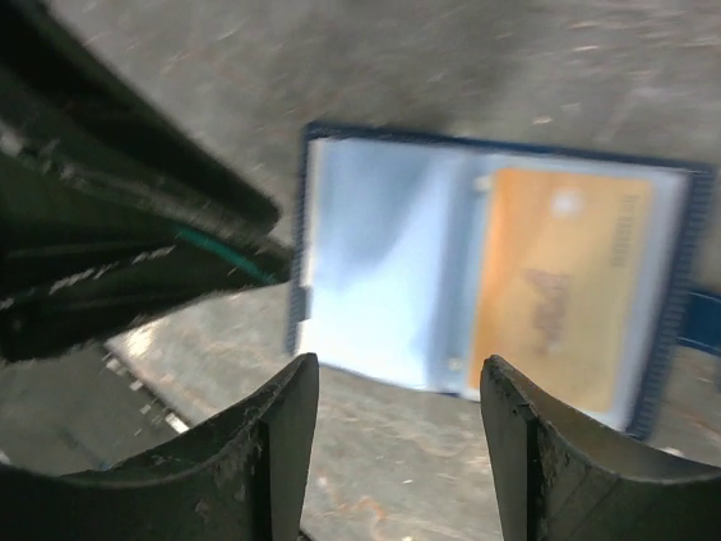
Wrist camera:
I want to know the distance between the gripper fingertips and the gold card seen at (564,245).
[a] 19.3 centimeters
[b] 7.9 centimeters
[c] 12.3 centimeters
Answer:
[b]
